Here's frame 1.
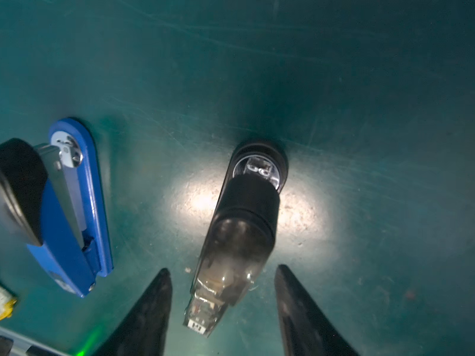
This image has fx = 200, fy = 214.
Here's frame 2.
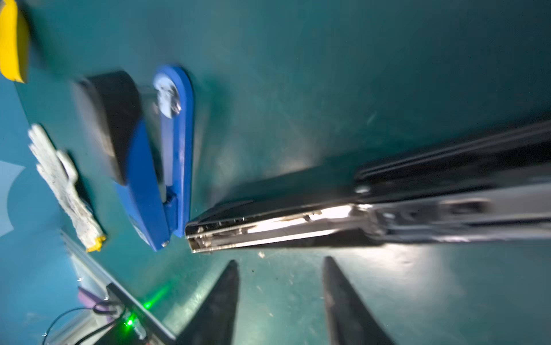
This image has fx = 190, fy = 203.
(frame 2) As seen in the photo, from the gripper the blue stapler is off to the left.
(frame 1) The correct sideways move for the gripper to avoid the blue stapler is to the right.
